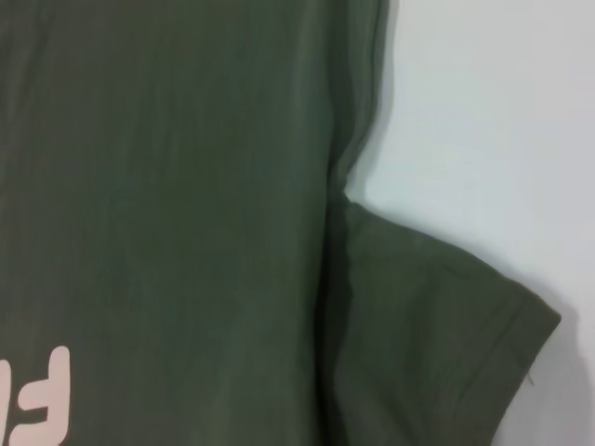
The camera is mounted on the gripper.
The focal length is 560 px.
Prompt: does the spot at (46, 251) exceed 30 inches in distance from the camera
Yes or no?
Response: No

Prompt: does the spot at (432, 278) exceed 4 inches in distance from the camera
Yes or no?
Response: Yes

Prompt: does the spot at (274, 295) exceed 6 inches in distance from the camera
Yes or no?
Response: Yes

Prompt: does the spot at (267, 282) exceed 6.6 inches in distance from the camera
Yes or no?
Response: Yes

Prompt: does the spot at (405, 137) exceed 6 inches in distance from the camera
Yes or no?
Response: Yes

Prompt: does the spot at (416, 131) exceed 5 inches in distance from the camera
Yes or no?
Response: Yes

